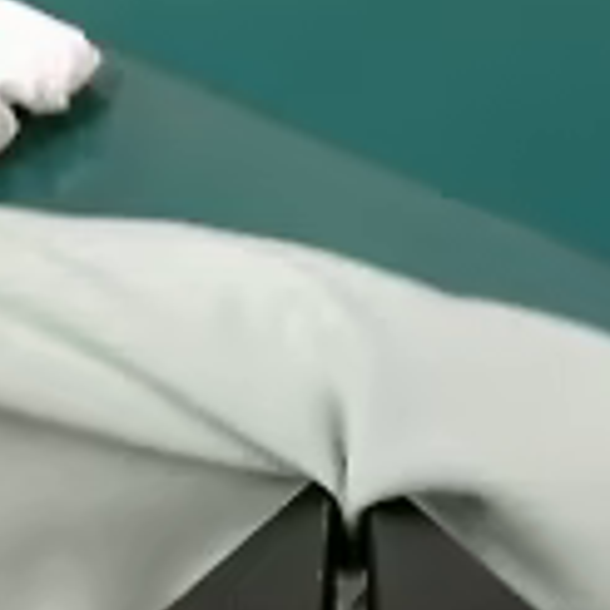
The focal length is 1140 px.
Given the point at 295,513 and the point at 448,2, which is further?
the point at 448,2

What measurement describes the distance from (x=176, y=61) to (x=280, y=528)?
2.870ft

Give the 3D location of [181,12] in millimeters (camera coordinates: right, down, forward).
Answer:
(-111, -261, 1023)

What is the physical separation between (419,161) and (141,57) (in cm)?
27.5

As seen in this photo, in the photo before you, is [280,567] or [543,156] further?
[543,156]

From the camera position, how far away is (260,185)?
88.1 centimetres

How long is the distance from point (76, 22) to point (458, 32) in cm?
34.1

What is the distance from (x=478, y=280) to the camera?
2.635 feet

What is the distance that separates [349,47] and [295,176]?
15.4 cm

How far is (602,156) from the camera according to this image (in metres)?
0.866

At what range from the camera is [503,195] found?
850mm

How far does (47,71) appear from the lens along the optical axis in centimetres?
91.7

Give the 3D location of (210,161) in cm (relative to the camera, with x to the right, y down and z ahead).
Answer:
(-7.5, -11.4, 90.3)

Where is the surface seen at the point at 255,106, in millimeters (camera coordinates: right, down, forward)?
(-41, -163, 937)

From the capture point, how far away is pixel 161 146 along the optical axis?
91.8cm

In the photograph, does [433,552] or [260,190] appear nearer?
[433,552]

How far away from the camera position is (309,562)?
133 mm

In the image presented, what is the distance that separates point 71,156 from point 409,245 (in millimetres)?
290

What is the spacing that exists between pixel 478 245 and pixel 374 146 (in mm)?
130

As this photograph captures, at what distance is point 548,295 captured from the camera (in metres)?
0.789

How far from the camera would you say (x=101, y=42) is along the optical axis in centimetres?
100.7
